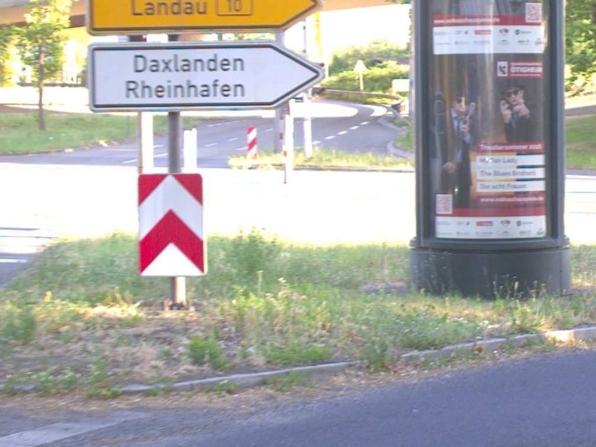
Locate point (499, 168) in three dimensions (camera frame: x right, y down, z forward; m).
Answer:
(1.85, -0.50, 18.56)

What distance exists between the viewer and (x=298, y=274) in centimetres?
2042

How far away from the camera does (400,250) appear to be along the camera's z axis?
22818 mm

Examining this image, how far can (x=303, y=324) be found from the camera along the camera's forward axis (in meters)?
14.3

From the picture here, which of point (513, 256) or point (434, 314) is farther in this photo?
point (513, 256)

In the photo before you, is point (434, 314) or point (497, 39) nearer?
point (434, 314)

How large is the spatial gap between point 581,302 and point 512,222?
1064 millimetres

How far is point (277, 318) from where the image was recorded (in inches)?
556

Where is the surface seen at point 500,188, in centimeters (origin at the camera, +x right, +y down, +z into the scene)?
(186, -31, 1857)

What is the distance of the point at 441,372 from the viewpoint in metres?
14.0

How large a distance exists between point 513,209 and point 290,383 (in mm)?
6386

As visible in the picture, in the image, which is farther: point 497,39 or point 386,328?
point 497,39

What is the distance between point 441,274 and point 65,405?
7974mm

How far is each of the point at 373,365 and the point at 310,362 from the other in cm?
47

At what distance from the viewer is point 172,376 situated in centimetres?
1217

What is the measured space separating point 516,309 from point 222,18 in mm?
3940

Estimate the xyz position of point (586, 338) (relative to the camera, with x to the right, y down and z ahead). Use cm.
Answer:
(229, 91, 1601)

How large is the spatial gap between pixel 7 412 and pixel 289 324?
3457 mm

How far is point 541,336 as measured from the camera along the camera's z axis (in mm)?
15609

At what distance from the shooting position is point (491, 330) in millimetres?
15786

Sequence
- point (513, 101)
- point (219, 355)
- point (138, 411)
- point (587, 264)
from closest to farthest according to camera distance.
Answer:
point (138, 411), point (219, 355), point (513, 101), point (587, 264)

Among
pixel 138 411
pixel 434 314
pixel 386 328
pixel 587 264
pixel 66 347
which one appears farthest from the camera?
pixel 587 264

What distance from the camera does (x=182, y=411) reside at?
1152 cm
